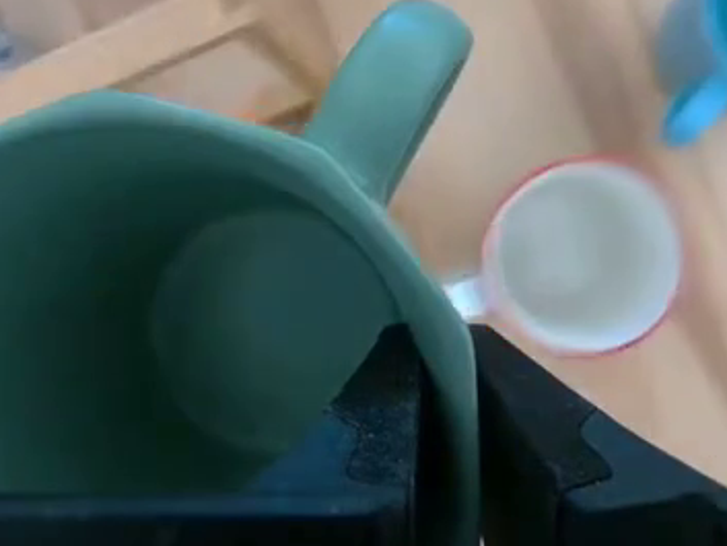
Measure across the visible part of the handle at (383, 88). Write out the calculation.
Real size ≈ 1.6 cm
Edge pixels: (342, 65), (434, 117)
Apparent size = sqrt((434 - 342)^2 + (117 - 65)^2) = 106 px
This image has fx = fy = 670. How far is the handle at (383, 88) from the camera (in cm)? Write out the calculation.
Depth = focal length * real size / apparent size = 670 * 1.6 / 106 = 10.1 cm
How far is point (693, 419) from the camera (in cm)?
38.0
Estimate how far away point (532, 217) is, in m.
0.346
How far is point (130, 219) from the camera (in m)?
0.128
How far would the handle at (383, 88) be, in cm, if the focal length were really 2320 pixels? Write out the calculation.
Depth = focal length * real size / apparent size = 2320 * 1.6 / 106 = 35.0 cm
